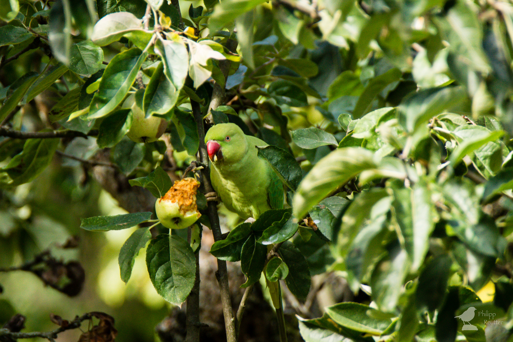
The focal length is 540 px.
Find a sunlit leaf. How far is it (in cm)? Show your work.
Pixel: (114, 221)
Opposite edges: (80, 225), (151, 216)
Apparent size = √((151 - 80)² + (225 - 216)²) = 72 px
Actual size ≈ 7.0 cm
Distance from the camera = focal length × actual size / apparent size = 540 × 7.0 / 72 = 52.5 cm
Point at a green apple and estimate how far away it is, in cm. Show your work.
Pixel: (178, 205)
Opposite edges: (167, 227), (193, 178)
Apparent size = √((193 - 167)² + (227 - 178)²) = 55 px
Actual size ≈ 5.6 cm
Distance from the camera = focal length × actual size / apparent size = 540 × 5.6 / 55 = 55.0 cm
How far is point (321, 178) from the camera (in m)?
0.378
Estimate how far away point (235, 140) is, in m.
0.688
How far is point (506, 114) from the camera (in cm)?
37.1
